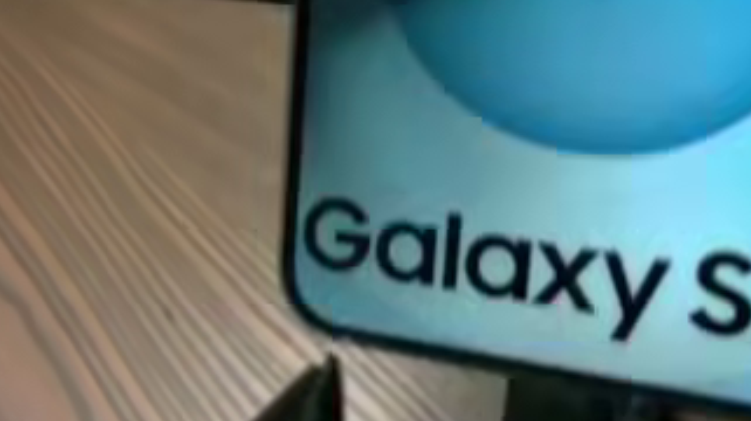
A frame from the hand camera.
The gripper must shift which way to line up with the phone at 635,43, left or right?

Right.

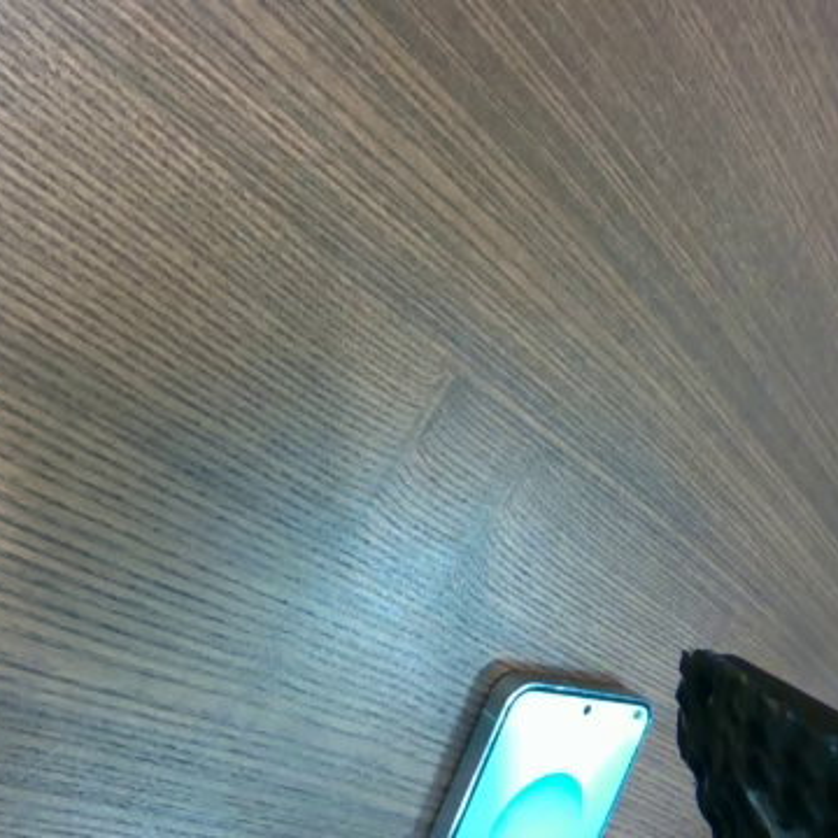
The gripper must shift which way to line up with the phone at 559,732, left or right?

Right.

